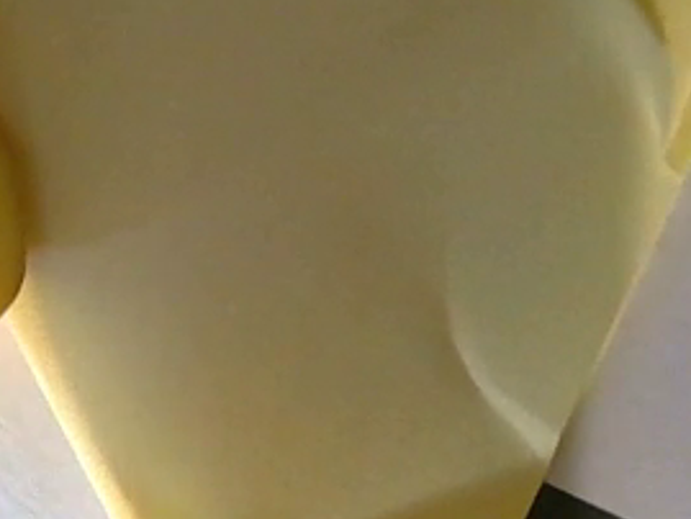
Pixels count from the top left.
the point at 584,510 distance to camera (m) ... 0.074
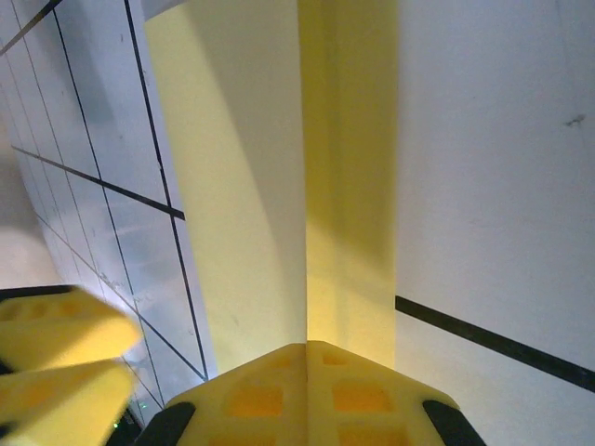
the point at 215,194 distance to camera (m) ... 0.128
